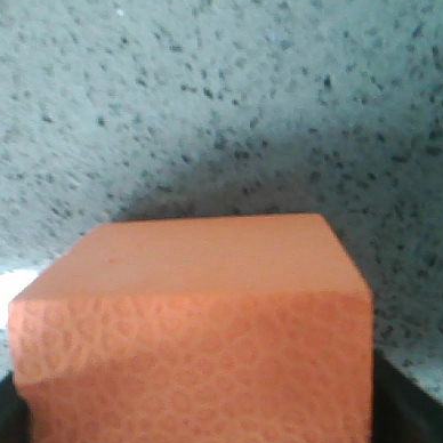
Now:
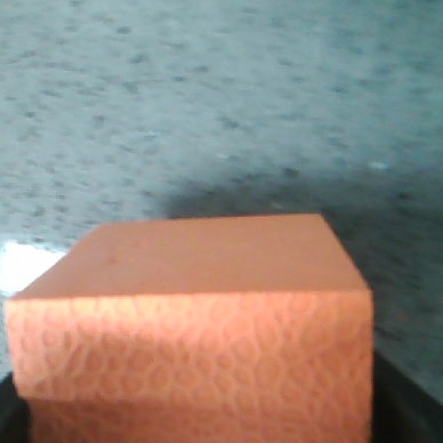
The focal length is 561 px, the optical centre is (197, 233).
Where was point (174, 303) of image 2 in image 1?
moved
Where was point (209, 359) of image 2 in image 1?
moved
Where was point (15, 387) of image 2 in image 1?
on the gripper
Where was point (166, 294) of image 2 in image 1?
moved
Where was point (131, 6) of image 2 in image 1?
out of view
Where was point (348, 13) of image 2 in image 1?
out of view
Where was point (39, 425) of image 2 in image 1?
on the gripper
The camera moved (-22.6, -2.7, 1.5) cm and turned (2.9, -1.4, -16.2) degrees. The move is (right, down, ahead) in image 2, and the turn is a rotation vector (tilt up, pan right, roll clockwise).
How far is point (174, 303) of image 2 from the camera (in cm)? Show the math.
In image 1: it moved, so can't triangulate
Estimated depth ≈ 9.3 cm
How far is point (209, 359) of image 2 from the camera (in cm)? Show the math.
In image 1: it moved, so can't triangulate
Estimated depth ≈ 9.4 cm
